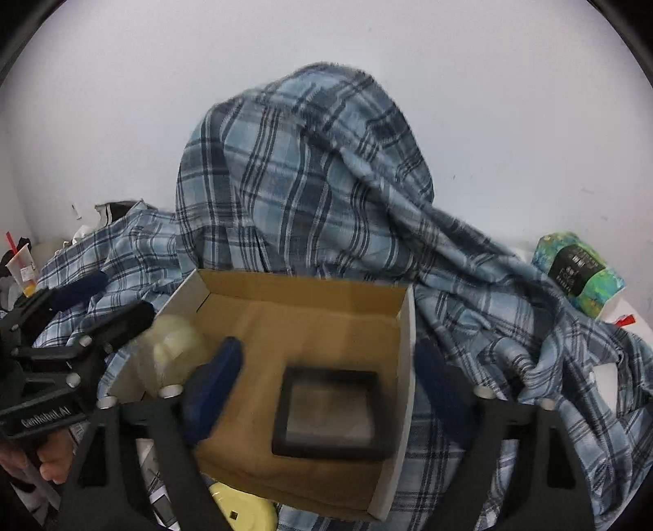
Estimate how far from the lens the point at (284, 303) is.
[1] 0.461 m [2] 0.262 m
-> [2] 0.262 m
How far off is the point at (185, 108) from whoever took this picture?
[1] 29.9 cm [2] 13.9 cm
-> [1] 29.9 cm
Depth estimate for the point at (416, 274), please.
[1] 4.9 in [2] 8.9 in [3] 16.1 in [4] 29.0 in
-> [2] 8.9 in
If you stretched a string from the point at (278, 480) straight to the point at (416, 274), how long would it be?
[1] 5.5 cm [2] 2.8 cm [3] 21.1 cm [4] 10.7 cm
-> [3] 21.1 cm
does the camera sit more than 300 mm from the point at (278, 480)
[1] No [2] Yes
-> [1] No
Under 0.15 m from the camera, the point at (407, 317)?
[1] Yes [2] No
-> [2] No
